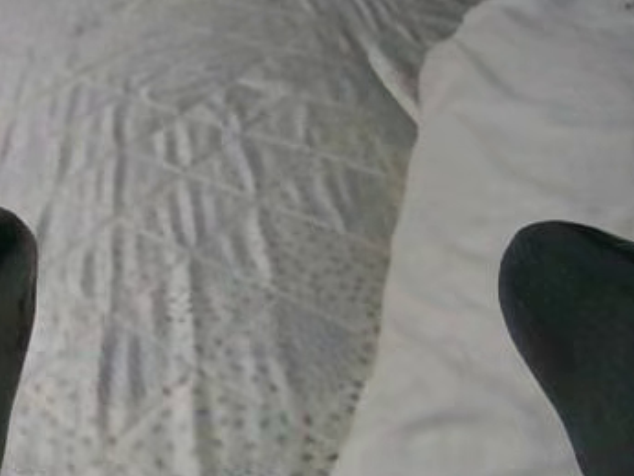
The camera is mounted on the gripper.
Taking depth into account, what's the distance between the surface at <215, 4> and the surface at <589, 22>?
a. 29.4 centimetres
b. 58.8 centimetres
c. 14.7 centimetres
b. 58.8 centimetres
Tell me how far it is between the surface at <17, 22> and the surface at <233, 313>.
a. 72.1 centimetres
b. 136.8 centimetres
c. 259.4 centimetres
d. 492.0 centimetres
a. 72.1 centimetres
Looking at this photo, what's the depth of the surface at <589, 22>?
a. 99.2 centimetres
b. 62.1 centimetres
b. 62.1 centimetres
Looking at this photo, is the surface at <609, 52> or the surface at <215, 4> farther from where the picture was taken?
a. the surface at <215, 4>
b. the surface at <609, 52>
a. the surface at <215, 4>
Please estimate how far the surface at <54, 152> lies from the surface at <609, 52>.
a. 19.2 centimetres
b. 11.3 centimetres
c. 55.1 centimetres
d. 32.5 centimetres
c. 55.1 centimetres
